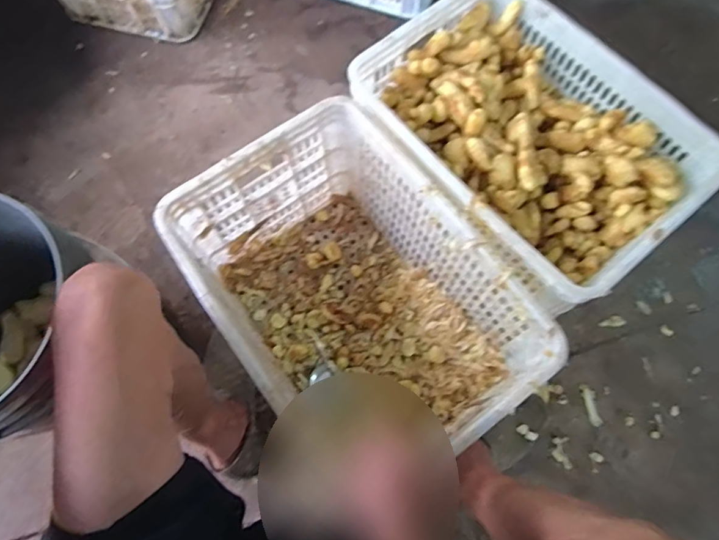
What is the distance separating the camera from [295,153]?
0.775 metres

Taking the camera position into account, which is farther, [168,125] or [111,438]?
[168,125]

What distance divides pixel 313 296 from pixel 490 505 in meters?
0.490

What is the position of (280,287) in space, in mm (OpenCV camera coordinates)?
(-158, 36, 915)

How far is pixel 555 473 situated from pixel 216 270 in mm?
730

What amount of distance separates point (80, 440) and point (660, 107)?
918mm

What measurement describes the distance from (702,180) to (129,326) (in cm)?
82.1

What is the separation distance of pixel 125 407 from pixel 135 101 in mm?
889

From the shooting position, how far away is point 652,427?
84.4cm

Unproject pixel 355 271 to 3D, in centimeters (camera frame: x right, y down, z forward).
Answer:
(-0.9, 0.4, 92.4)

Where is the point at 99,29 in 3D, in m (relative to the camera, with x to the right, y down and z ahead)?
(-0.650, -0.599, 1.168)

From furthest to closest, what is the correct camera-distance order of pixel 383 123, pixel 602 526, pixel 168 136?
pixel 168 136 > pixel 383 123 > pixel 602 526

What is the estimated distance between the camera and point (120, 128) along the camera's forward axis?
1059 mm

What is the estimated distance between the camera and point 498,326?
29.05 inches

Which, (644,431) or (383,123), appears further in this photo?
(644,431)

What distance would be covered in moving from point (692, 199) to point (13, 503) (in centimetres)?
124.1

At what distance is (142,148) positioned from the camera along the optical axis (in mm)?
1049

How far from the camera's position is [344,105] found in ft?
2.411

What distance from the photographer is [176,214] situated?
695 mm

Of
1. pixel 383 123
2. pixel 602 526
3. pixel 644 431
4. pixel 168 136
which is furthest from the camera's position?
pixel 168 136

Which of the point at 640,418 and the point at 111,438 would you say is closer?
the point at 111,438

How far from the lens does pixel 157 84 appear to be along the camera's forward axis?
1114mm

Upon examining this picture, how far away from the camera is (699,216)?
3.324ft
